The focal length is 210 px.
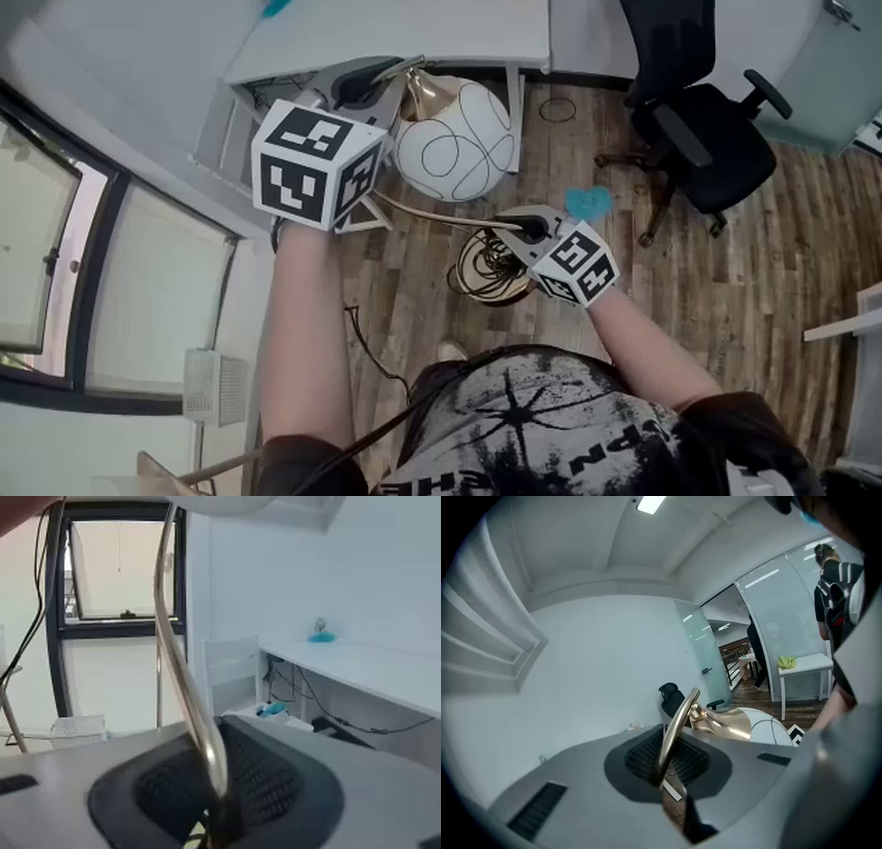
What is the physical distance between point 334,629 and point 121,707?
5.427 ft

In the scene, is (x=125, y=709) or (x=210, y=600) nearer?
(x=210, y=600)

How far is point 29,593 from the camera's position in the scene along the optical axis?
1094mm

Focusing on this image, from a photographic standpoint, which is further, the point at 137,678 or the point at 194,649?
the point at 137,678

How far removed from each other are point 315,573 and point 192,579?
2.933 feet

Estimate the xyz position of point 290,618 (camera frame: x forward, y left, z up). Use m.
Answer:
(1.345, -0.474, 0.349)

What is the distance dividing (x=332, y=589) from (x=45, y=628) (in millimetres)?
2023

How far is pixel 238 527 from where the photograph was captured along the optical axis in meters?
1.078

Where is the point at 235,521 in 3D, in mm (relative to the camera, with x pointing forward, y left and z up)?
(1061, -97, 902)

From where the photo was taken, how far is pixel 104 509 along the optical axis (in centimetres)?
109.5

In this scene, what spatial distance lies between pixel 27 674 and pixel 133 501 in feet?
4.799

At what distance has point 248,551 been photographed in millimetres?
1138

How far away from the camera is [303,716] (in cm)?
139.5

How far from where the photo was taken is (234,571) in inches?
45.23

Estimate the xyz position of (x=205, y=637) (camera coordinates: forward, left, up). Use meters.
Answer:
(1.193, 0.088, 0.193)

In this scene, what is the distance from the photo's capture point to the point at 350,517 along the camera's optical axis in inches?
38.97

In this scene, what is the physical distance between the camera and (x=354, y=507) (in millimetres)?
931

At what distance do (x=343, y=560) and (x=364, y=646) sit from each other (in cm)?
59.7

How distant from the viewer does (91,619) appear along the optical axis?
4.673 ft

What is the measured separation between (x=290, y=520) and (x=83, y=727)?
1968 millimetres
